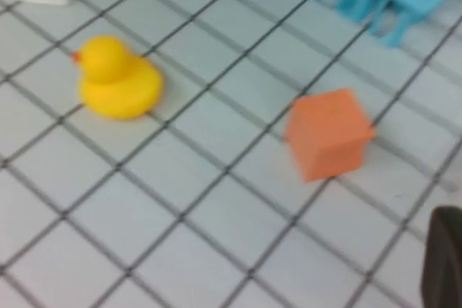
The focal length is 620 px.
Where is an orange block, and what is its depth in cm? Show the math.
Location: (330, 130)
Opposite edges: (316, 94), (343, 172)
Apparent size = sqrt((343 - 316)^2 + (172 - 94)^2) = 83 px
Real size: about 4.9 cm
Distance = focal length * real size / apparent size = 620 * 4.9 / 83 = 36.6 cm
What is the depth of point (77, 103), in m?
0.38
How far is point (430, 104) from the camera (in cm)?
40.8
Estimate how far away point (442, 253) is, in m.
0.10
